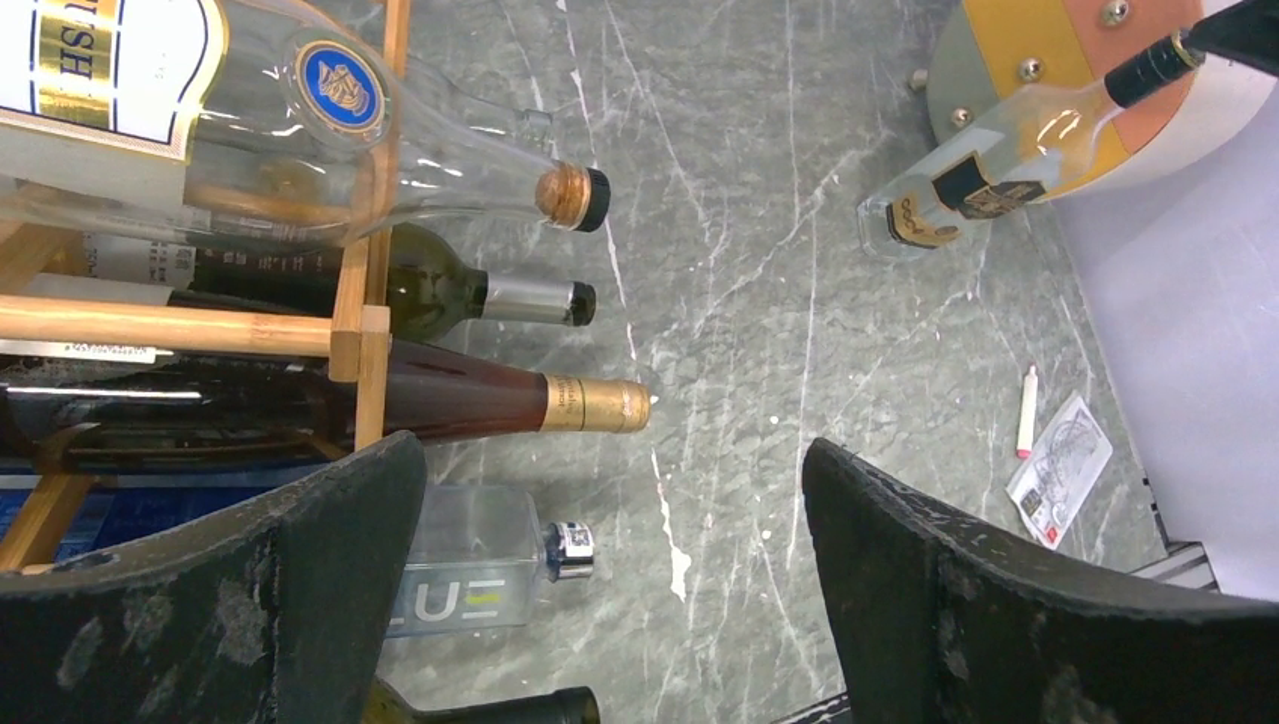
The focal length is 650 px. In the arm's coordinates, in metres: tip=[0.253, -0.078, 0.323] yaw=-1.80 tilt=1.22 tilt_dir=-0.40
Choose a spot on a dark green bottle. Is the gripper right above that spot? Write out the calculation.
Dark green bottle: at (441, 293)
Where the gripper would land: (453, 511)
Error right in the picture ~ -0.018 m
Error up in the picture ~ 0.119 m
Picture right, in the arm's axes = (cos(yaw), sin(yaw)) = (cos(-1.80), sin(-1.80)) = (-0.227, -0.974)
Picture up, in the arm's axes = (-sin(yaw), cos(yaw)) = (0.974, -0.227)
Move = error right * picture right + error up * picture up = -0.018 * (-0.227, -0.974) + 0.119 * (0.974, -0.227) = (0.120, -0.009) m
Target = tip + move = (0.253, -0.078) + (0.120, -0.009) = (0.373, -0.087) m
Distance to move = sqrt(0.120**2 + (-0.009)**2) = 0.120 m
Lined up (within 0.02 m)? 0.120 >= 0.02, so no
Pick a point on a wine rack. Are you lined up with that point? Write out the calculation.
Wine rack: at (349, 338)
Where the gripper would land: (453, 511)
Error right in the picture ~ -0.060 m
Error up in the picture ~ 0.041 m
Picture right, in the arm's axes = (cos(yaw), sin(yaw)) = (cos(-1.80), sin(-1.80)) = (-0.227, -0.974)
Picture up, in the arm's axes = (-sin(yaw), cos(yaw)) = (0.974, -0.227)
Move = error right * picture right + error up * picture up = -0.060 * (-0.227, -0.974) + 0.041 * (0.974, -0.227) = (0.054, 0.049) m
Target = tip + move = (0.253, -0.078) + (0.054, 0.049) = (0.307, -0.029) m
Distance to move = sqrt(0.054**2 + 0.049**2) = 0.073 m
Lined up (within 0.02 m)? 0.073 >= 0.02, so no
